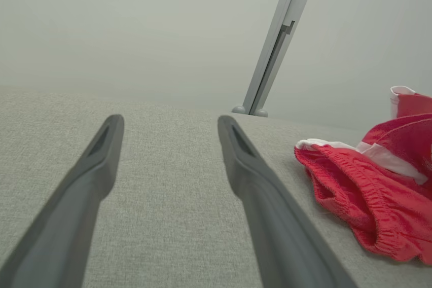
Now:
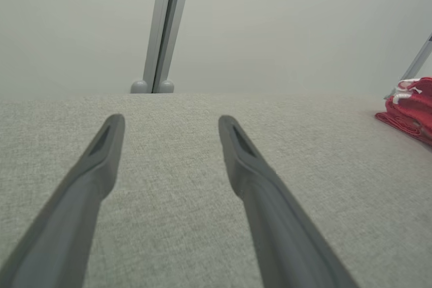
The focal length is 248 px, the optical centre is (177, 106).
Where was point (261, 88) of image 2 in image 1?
[351, 128]
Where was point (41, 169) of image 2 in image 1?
[207, 141]
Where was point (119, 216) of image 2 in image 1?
hidden
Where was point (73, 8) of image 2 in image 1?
[204, 49]
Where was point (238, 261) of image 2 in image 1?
[305, 199]
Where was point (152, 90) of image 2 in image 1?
[249, 114]
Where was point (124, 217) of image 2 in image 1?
hidden
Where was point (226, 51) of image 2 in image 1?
[319, 90]
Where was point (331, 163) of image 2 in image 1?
hidden
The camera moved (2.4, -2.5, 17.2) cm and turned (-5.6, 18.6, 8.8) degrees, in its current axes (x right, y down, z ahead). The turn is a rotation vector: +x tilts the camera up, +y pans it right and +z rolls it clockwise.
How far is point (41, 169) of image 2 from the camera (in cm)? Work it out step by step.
In image 1: (207, 141)
Lens distortion: small
Corrected for the turn = (207, 141) rotated by (5.6, -18.6, -8.8) degrees = (129, 118)
Parallax in x = 129 - 41 = 88 px
Pixels from centre = 129 - 177 = -48 px
Depth = (focal length * move right - pixels from centre * move ahead) / parallax = (248 * 2.4 - (-48) * 17.2) / 88 = (595.2 - (-825.6)) / 88 = 1420.8 / 88 = 16.1 cm
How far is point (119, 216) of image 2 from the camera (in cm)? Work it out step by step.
In image 1: hidden, so can't triangulate
Depth ~ 13.9 cm
